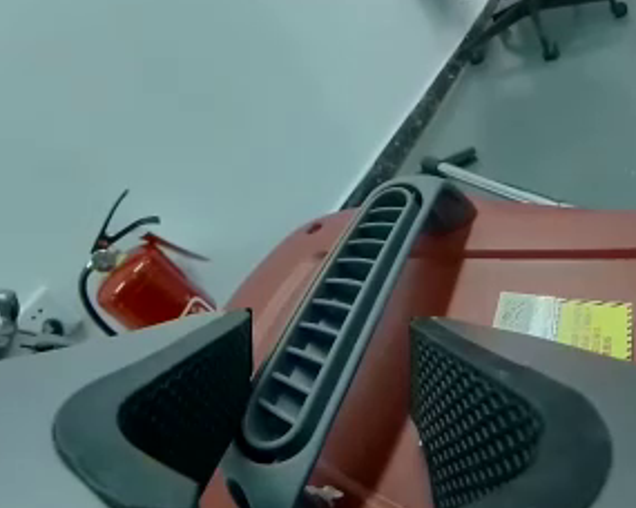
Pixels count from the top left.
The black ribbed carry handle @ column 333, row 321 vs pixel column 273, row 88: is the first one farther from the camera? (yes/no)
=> no
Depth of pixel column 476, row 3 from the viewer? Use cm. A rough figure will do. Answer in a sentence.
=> Relative to the camera, pixel column 476, row 3 sits at a depth of 138 cm.
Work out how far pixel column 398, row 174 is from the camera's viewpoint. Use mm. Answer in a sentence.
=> The distance between the lens and pixel column 398, row 174 is 1001 mm.
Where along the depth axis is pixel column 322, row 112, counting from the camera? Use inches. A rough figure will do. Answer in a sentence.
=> The camera sees pixel column 322, row 112 at a depth of 32 in.
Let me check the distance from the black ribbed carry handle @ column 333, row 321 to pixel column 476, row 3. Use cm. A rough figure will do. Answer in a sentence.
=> The 3D distance between the black ribbed carry handle @ column 333, row 321 and pixel column 476, row 3 comes to 204 cm.
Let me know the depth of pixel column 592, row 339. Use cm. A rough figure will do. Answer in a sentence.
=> The z-distance from the camera to pixel column 592, row 339 is 9 cm.
